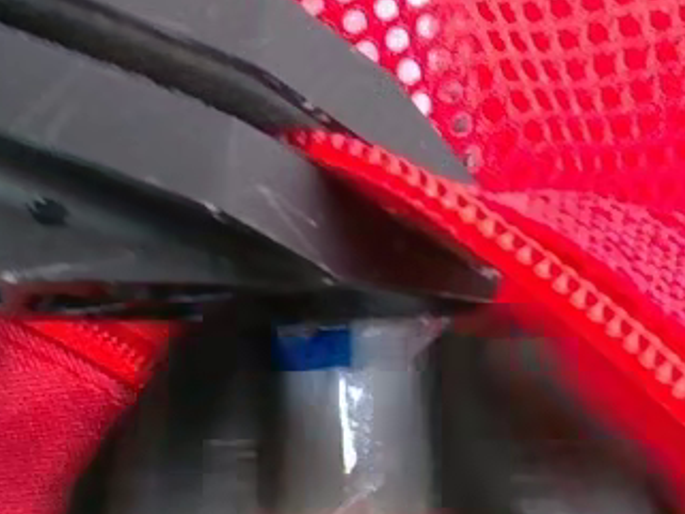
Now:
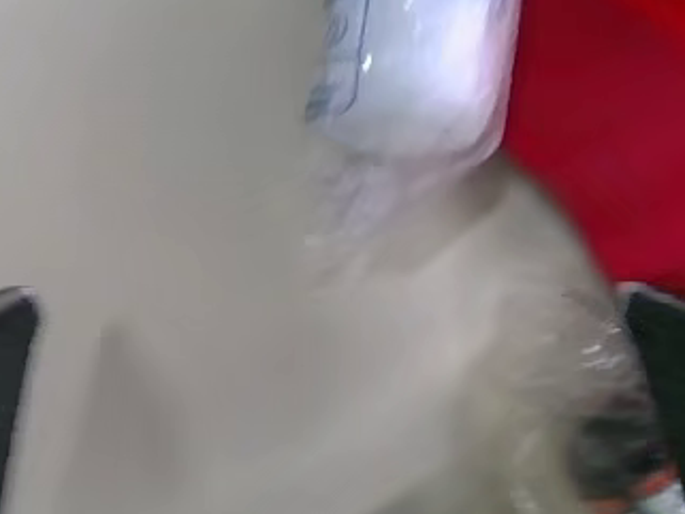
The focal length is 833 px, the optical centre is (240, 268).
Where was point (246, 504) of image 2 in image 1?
out of view
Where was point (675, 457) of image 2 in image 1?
on the gripper
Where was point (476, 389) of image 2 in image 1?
out of view
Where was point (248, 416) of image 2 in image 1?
out of view
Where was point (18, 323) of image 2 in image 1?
on the gripper
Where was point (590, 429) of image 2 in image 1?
out of view
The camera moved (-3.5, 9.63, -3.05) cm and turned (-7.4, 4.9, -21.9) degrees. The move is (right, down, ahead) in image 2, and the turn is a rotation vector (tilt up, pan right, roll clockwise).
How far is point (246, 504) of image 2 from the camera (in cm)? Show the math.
Match in image 1: out of view, so can't triangulate
Depth by eye: about 12.3 cm
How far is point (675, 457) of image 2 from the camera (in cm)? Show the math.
Match in image 1: it moves with the camera, so can't triangulate
Depth by eye: about 9.0 cm
